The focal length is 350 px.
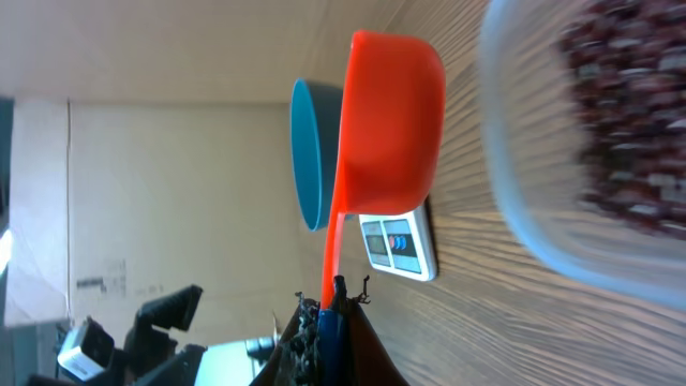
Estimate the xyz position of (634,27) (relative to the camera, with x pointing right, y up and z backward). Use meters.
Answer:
(0.101, 0.057, -0.119)

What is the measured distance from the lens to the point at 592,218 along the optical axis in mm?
180

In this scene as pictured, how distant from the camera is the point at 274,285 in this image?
1.119 meters

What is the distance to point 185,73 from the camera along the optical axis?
843 mm

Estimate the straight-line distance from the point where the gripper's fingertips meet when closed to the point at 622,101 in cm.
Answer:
12.6

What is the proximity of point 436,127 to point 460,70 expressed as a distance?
199 millimetres

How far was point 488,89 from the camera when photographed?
24.7 cm

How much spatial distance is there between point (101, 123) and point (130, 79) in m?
0.223

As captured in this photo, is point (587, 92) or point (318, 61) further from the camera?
point (318, 61)

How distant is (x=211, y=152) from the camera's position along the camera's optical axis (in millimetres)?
1069

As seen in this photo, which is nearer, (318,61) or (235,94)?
(318,61)

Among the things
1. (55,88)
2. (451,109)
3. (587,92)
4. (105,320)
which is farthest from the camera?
(105,320)

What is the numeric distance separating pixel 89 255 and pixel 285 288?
561 millimetres

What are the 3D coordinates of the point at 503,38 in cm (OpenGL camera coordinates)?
(10.8, 10.2, -23.0)

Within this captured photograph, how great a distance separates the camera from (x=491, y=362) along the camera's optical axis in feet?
0.878

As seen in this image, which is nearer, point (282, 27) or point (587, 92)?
point (587, 92)

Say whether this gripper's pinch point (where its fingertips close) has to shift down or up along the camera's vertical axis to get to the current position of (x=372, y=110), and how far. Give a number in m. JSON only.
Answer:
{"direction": "up", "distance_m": 0.058}

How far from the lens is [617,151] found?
128 millimetres

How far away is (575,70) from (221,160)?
41.22 inches

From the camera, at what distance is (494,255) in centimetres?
25.5

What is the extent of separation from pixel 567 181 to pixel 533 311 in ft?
0.291

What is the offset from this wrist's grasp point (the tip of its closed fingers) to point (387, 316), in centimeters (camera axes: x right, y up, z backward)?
(6.4, -13.4, -37.5)

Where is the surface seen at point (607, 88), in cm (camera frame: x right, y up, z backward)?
(10.0, 3.9, -12.9)

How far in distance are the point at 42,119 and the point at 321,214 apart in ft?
3.259

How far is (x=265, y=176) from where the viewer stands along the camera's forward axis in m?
1.127

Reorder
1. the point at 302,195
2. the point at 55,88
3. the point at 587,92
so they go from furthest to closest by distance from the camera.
the point at 55,88 > the point at 302,195 > the point at 587,92

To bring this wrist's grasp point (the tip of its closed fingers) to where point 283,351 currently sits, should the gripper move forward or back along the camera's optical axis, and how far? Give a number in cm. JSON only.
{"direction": "back", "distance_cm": 3.1}
